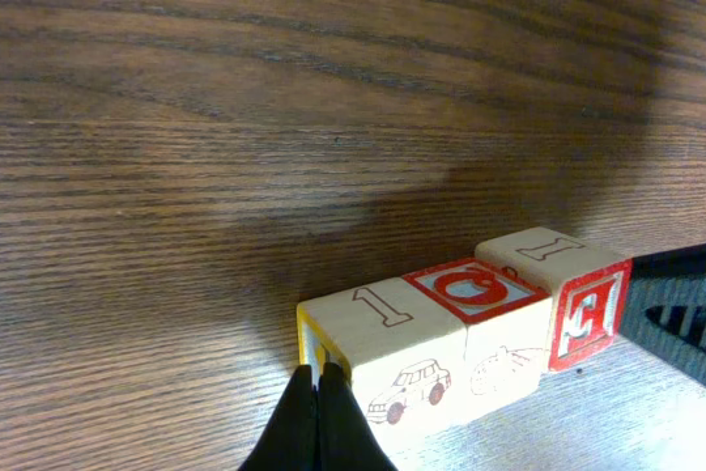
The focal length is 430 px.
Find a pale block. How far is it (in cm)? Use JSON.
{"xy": [574, 268], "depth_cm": 11.2}
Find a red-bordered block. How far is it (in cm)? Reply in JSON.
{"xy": [467, 285], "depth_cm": 11.4}
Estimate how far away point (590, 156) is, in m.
0.145
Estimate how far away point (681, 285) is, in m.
0.119
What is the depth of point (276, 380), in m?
0.117
